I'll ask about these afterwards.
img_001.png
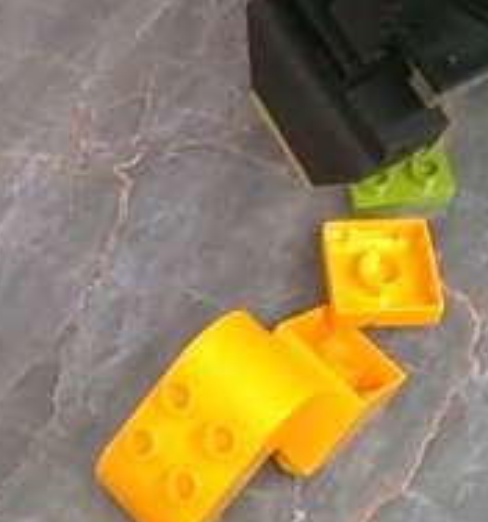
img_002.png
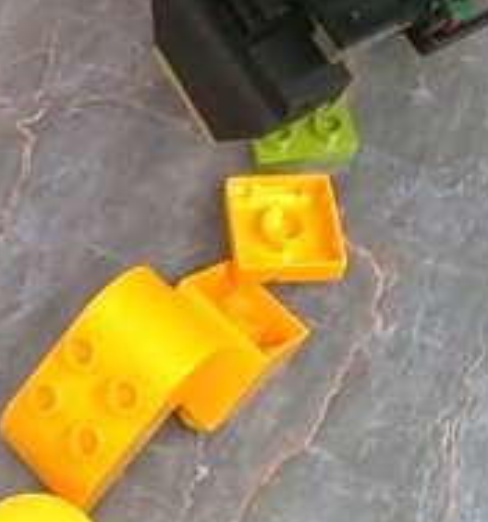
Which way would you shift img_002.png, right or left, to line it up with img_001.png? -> right
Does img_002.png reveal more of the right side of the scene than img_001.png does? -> yes
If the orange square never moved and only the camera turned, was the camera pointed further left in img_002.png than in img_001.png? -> no
